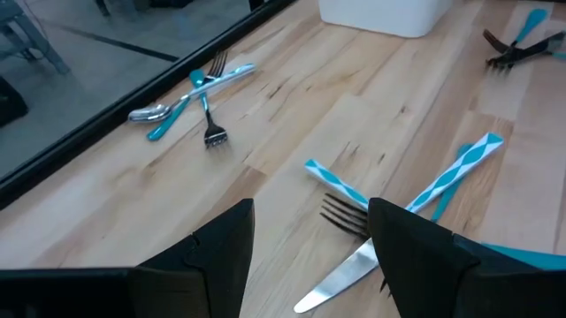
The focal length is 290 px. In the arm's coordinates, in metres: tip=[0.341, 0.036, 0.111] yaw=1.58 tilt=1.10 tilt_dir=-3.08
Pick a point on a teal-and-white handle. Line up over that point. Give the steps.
Teal-and-white handle: pixel (490, 142)
Going straight down, the gripper lands at: (319, 307)
Offset right in the picture: about 0.162 m
Offset up in the picture: about 0.124 m
Picture right, in the arm's axes = (cos(yaw), sin(yaw)) = (cos(1.58), sin(1.58)) = (-0.009, 1.000)
Picture up, in the arm's axes = (-sin(yaw), cos(yaw)) = (-1.000, -0.009)
Move = offset right * picture right + offset up * picture up = 0.162 * (-0.009, 1.000) + 0.124 * (-1.000, -0.009) = (-0.125, 0.161) m
Target = tip + move = (0.341, 0.036) + (-0.125, 0.161) = (0.216, 0.197) m
Distance to move = sqrt((-0.125)^2 + 0.161^2) = 0.204 m
Already lined up (within 0.02 m)? 0.204 >= 0.02, so no
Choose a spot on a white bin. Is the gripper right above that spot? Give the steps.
White bin: pixel (403, 18)
Going straight down, the gripper lands at: (319, 307)
Offset right in the picture: about 0.147 m
Offset up in the picture: about 0.355 m
Picture right, in the arm's axes = (cos(yaw), sin(yaw)) = (cos(1.58), sin(1.58)) = (-0.009, 1.000)
Picture up, in the arm's axes = (-sin(yaw), cos(yaw)) = (-1.000, -0.009)
Move = offset right * picture right + offset up * picture up = 0.147 * (-0.009, 1.000) + 0.355 * (-1.000, -0.009) = (-0.356, 0.144) m
Target = tip + move = (0.341, 0.036) + (-0.356, 0.144) = (-0.015, 0.180) m
Distance to move = sqrt((-0.356)^2 + 0.144^2) = 0.384 m
Lined up (within 0.02 m)? 0.384 >= 0.02, so no
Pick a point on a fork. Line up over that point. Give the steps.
Fork: pixel (156, 133)
Going straight down, the gripper lands at: (319, 307)
Offset right in the picture: about -0.181 m
Offset up in the picture: about 0.201 m
Picture right, in the arm's axes = (cos(yaw), sin(yaw)) = (cos(1.58), sin(1.58)) = (-0.009, 1.000)
Picture up, in the arm's axes = (-sin(yaw), cos(yaw)) = (-1.000, -0.009)
Move = offset right * picture right + offset up * picture up = -0.181 * (-0.009, 1.000) + 0.201 * (-1.000, -0.009) = (-0.199, -0.183) m
Target = tip + move = (0.341, 0.036) + (-0.199, -0.183) = (0.142, -0.147) m
Distance to move = sqrt((-0.199)^2 + (-0.183)^2) = 0.270 m
Already lined up (within 0.02 m)? 0.270 >= 0.02, so no
